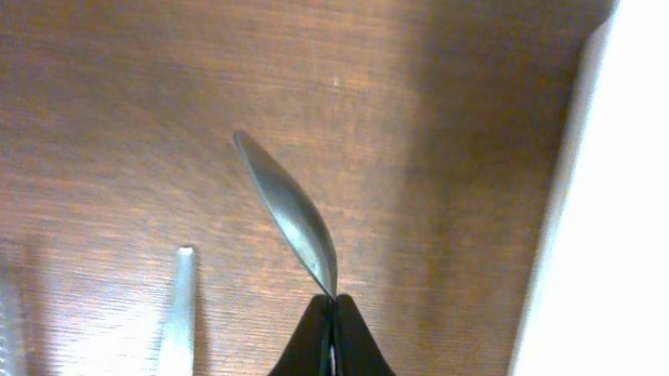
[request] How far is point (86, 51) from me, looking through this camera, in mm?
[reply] 131 millimeters
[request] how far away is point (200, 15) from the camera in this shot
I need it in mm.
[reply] 129 millimeters
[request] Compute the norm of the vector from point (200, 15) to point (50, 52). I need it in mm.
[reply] 59 millimeters
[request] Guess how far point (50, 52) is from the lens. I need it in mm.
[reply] 131 millimeters
